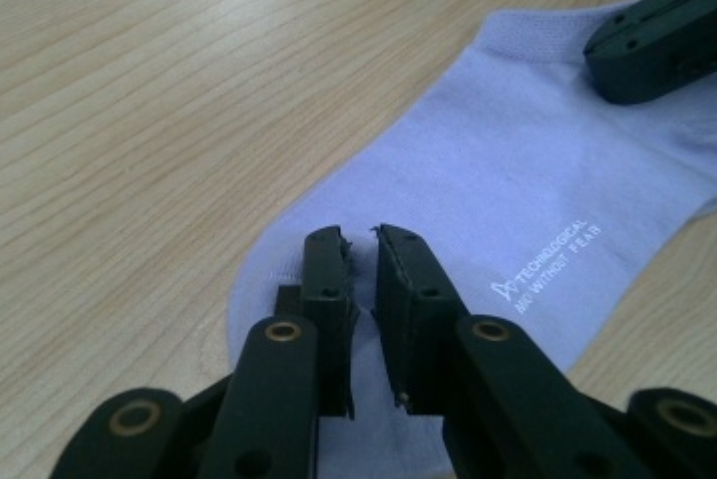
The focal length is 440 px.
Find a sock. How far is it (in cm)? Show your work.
Position in the image: (545, 183)
Endpoints: (390, 127), (592, 339)
Span in the image = √((592 − 390)² + (339 − 127)²) = 293 px
True span ≈ 8.0 cm
Distance = focal length × true span / span in the image = 440 × 8.0 / 293 = 12.0 cm
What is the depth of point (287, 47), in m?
0.162
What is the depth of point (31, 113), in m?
0.146
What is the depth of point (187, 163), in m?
0.140
